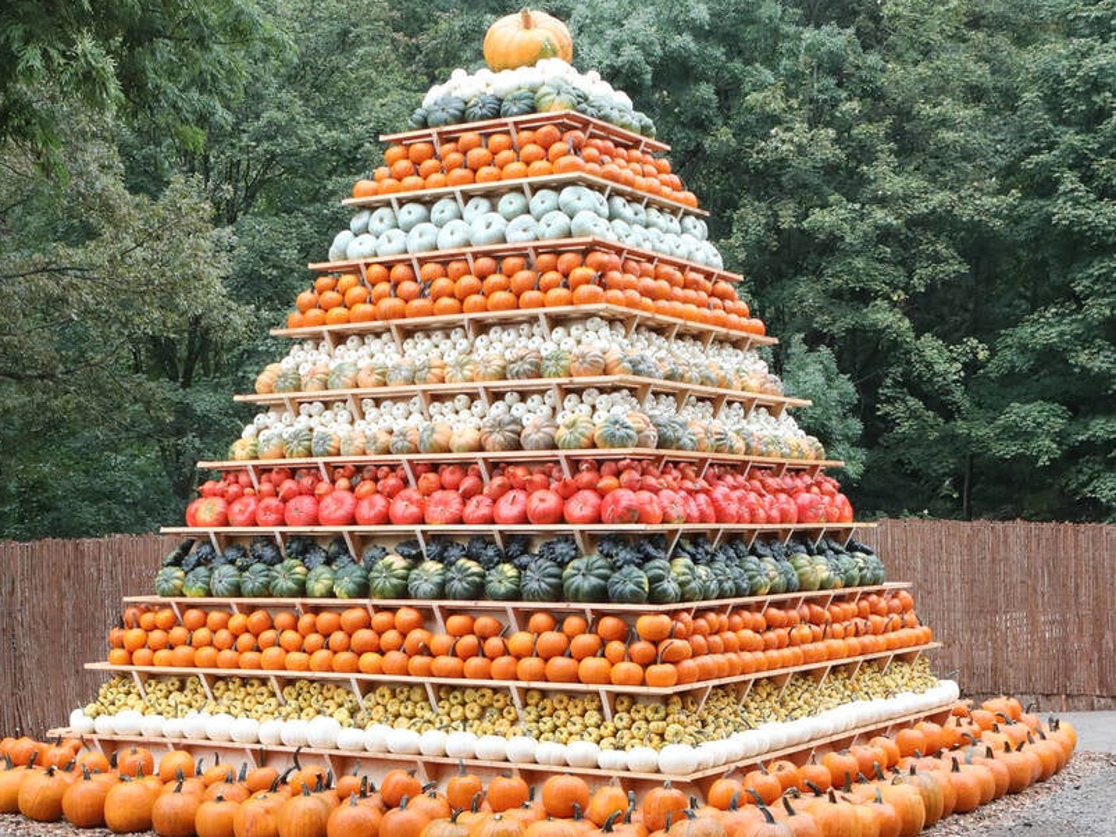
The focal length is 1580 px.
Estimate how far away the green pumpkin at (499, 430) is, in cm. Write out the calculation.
Edges: (481, 431), (521, 431)
Actual size: about 26.5 cm
Size in the image = 521 - 481 = 40 px
Distance from the camera = focal length * actual size / size in the image = 1580 * 26.5 / 40 = 1046.8 cm
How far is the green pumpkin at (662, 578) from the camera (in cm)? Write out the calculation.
Edges: (662, 558), (662, 604)
Actual size: about 27.2 cm
Size in the image = 604 - 558 = 46 px
Distance from the camera = focal length * actual size / size in the image = 1580 * 27.2 / 46 = 934.3 cm
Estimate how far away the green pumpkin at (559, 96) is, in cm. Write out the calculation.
Edges: (534, 101), (583, 98)
Actual size: about 36.2 cm
Size in the image = sqrt((583 - 534)^2 + (101 - 98)^2) = 49 px
Distance from the camera = focal length * actual size / size in the image = 1580 * 36.2 / 49 = 1167.3 cm
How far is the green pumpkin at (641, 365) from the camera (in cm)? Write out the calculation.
Edges: (624, 363), (662, 368)
Actual size: about 25.5 cm
Size in the image = sqrt((662 - 624)^2 + (368 - 363)^2) = 38 px
Distance from the camera = focal length * actual size / size in the image = 1580 * 25.5 / 38 = 1060.3 cm
